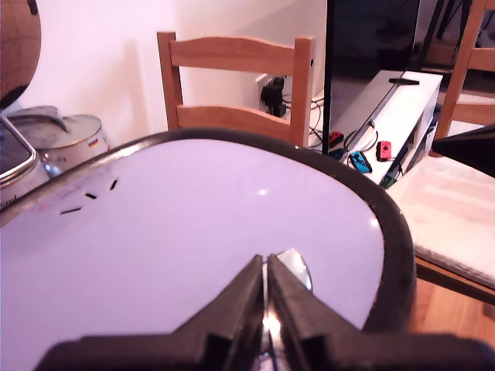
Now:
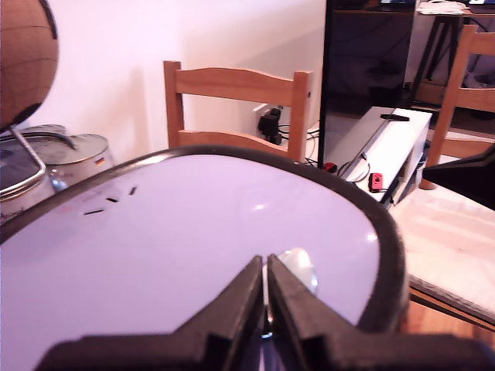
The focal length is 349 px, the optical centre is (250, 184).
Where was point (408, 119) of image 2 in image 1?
[418, 82]
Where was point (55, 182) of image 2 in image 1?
[48, 167]
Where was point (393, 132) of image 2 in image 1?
[402, 97]
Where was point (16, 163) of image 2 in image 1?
[7, 149]
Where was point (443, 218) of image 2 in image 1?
[454, 186]
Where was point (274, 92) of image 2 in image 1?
[274, 61]
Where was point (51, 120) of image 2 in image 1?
[43, 101]
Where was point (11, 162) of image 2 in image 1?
[2, 148]
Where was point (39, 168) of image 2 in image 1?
[30, 153]
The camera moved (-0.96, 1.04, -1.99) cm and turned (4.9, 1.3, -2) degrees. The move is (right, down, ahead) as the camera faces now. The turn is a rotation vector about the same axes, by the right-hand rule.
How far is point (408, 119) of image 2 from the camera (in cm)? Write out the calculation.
Match in image 1: (418, 82)
Lens distortion: small
Corrected for the turn = (418, 82) rotated by (-4.9, -1.3, 2) degrees = (408, 120)
Shift in y = 120 − 119 = 1 px, too small to triangulate
Depth by eye ≈ 153.1 cm
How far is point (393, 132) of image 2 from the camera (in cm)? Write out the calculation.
Match in image 1: (402, 97)
Lens distortion: small
Corrected for the turn = (402, 97) rotated by (-4.9, -1.3, 2) degrees = (393, 134)
Shift in y = 134 − 132 = 2 px, too small to triangulate
Depth by eye ≈ 143.7 cm
